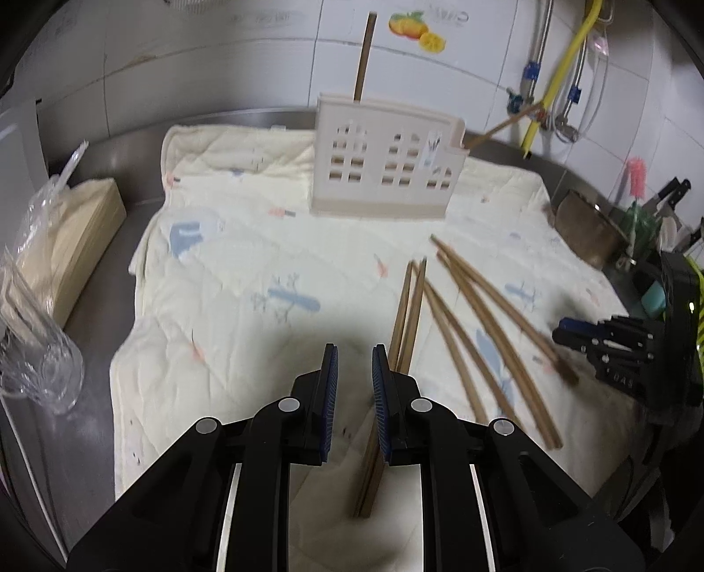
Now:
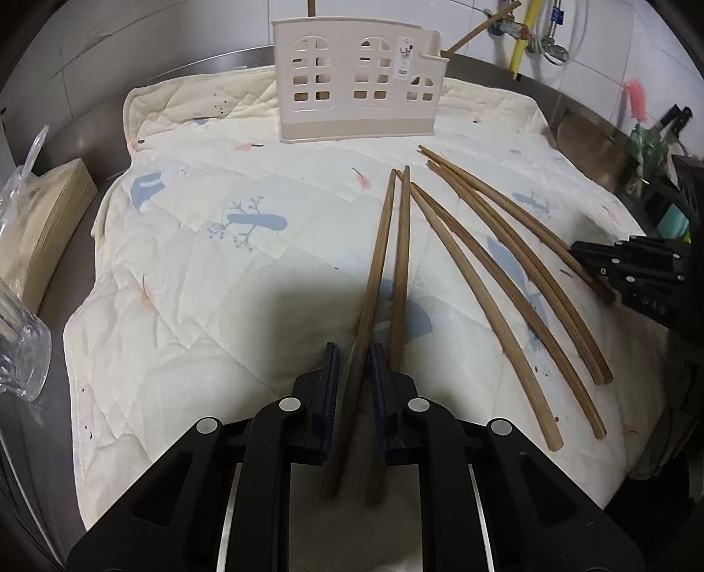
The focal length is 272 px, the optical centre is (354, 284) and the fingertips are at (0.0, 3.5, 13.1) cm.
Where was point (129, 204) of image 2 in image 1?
[169, 251]
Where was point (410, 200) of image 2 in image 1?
[421, 296]
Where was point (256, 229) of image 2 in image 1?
[294, 307]
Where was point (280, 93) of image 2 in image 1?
[316, 167]
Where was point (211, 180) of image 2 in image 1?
[249, 245]
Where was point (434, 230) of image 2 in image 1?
[435, 323]
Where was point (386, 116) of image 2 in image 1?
[406, 201]
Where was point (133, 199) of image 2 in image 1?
[172, 246]
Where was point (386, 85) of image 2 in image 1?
[411, 173]
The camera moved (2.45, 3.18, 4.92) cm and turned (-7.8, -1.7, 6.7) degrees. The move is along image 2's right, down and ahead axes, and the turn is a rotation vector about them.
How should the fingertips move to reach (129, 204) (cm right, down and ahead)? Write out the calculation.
Same point in image 1: (169, 251)
Lens distortion: too large to triangulate
Depth by eye: about 18.3 cm
Right of the camera: about -21.4 cm
Down from the camera: about -7.6 cm
Offset = (right, down, depth) - fingertips = (-21.4, -7.6, 18.3) - (0.0, 3.5, 13.1) = (-21.4, -11.1, 5.2) cm
Between the fingers? no
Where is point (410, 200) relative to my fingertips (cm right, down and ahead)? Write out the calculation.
Same point in image 1: (421, 296)
Lens distortion: small
Without the rotation = (421, 296) rotated by (7.8, 1.7, -6.7) degrees = (429, 250)
Shift in y = 250 - 200 = 50 px
Pixels from centre = 250 - 284 = -34 px
Depth = (focal length * move down - pixels from centre * move ahead) / shift = (272 * 3.18 - (-34) * 4.92) / 50 = (864.96 - (-167.28)) / 50 = 1032.24 / 50 = 20.6 cm
Right of the camera: about 4.4 cm
Down from the camera: about -6.7 cm
Offset = (right, down, depth) - fingertips = (4.4, -6.7, 20.6) - (0.0, 3.5, 13.1) = (4.4, -10.2, 7.5) cm
Between the fingers? no
